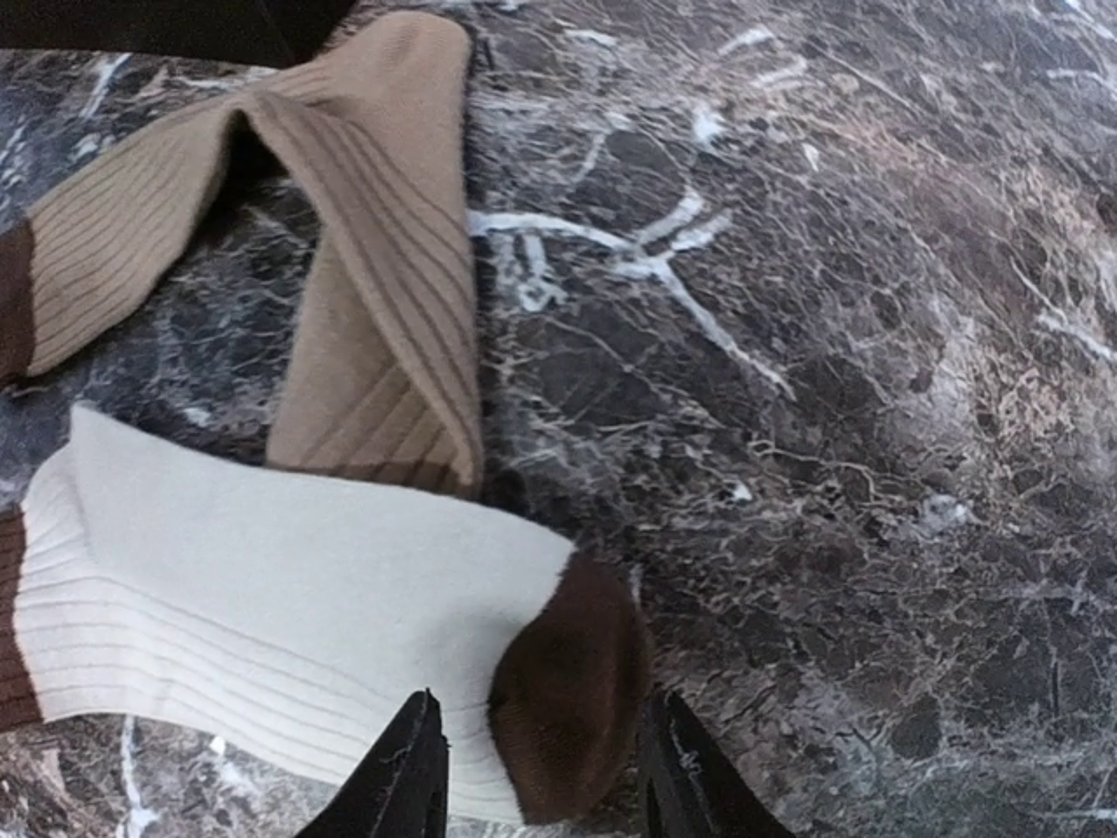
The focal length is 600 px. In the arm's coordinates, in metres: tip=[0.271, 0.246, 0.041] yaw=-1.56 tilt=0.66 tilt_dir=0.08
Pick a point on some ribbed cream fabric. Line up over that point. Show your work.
Ribbed cream fabric: pixel (212, 638)
Going straight down, the gripper lands at: (549, 695)
Offset right in the picture ≈ -0.081 m
Offset up in the picture ≈ 0.007 m
Picture right, in the arm's axes = (cos(yaw), sin(yaw)) = (cos(-1.56), sin(-1.56)) = (0.011, -1.000)
Picture up, in the arm's axes = (-sin(yaw), cos(yaw)) = (1.000, 0.011)
Move = offset right × picture right + offset up × picture up = -0.081 × (0.011, -1.000) + 0.007 × (1.000, 0.011) = (0.006, 0.081) m
New position = tip + move = (0.271, 0.246) + (0.006, 0.081) = (0.277, 0.327) m
Distance to move = √(0.006² + 0.081²) = 0.081 m
Already lined up (within 0.02 m)? 0.081 ≥ 0.02, so no
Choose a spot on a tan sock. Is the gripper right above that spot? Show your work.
Tan sock: pixel (362, 123)
Going straight down, the gripper lands at: (549, 695)
Offset right in the picture ≈ -0.049 m
Offset up in the picture ≈ 0.139 m
Picture right, in the arm's axes = (cos(yaw), sin(yaw)) = (cos(-1.56), sin(-1.56)) = (0.011, -1.000)
Picture up, in the arm's axes = (-sin(yaw), cos(yaw)) = (1.000, 0.011)
Move = offset right × picture right + offset up × picture up = -0.049 × (0.011, -1.000) + 0.139 × (1.000, 0.011) = (0.138, 0.051) m
New position = tip + move = (0.271, 0.246) + (0.138, 0.051) = (0.409, 0.297) m
Distance to move = √(0.138² + 0.051²) = 0.147 m
Lined up (within 0.02 m)? 0.147 ≥ 0.02, so no
